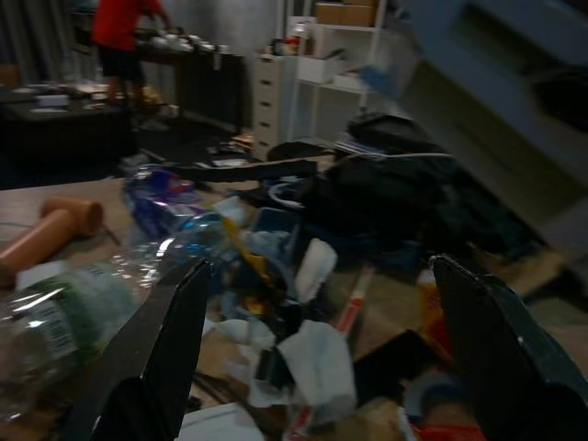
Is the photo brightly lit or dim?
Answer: Dim
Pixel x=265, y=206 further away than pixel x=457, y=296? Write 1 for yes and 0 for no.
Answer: 1
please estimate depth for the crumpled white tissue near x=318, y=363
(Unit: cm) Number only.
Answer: 23.1
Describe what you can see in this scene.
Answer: Two dark gripper fingers reach over a cluttered surface covered with clear plastic bottles, crumpled white material, an orange-brown object shaped like a mallet and other mixed items. A large pale object leans in from the upper right. In the background, a person in a red top stands near a table, with drawers and white shelves to the right.
